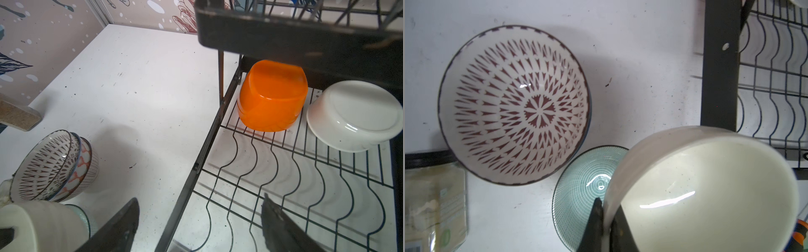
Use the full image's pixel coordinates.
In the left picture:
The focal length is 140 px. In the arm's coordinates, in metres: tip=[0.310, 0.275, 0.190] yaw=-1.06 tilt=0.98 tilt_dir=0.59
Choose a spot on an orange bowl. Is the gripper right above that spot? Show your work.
Orange bowl: pixel (272, 96)
Spot straight below the gripper: (211, 206)
Error right in the picture: about 0.103 m
Error up in the picture: about 0.137 m
Picture right, in the arm's axes = (cos(yaw), sin(yaw)) = (cos(-1.06), sin(-1.06)) = (0.489, -0.872)
Picture up, in the arm's axes = (-sin(yaw), cos(yaw)) = (0.872, 0.489)
Move = error right * picture right + error up * picture up = 0.103 * (0.489, -0.872) + 0.137 * (0.872, 0.489) = (0.170, -0.023) m
Target = tip + move = (0.310, 0.275) + (0.170, -0.023) = (0.480, 0.252) m
Length of the move = sqrt(0.170^2 + (-0.023)^2) = 0.172 m
Lined up (within 0.02 m)? 0.172 >= 0.02, so no
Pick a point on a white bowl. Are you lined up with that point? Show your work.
White bowl: pixel (353, 116)
Spot straight below the gripper: (211, 206)
Error right in the picture: about 0.217 m
Error up in the picture: about 0.107 m
Picture right, in the arm's axes = (cos(yaw), sin(yaw)) = (cos(-1.06), sin(-1.06)) = (0.489, -0.872)
Picture up, in the arm's axes = (-sin(yaw), cos(yaw)) = (0.872, 0.489)
Move = error right * picture right + error up * picture up = 0.217 * (0.489, -0.872) + 0.107 * (0.872, 0.489) = (0.199, -0.137) m
Target = tip + move = (0.310, 0.275) + (0.199, -0.137) = (0.509, 0.138) m
Length of the move = sqrt(0.199^2 + (-0.137)^2) = 0.242 m
Lined up (within 0.02 m)? 0.242 >= 0.02, so no
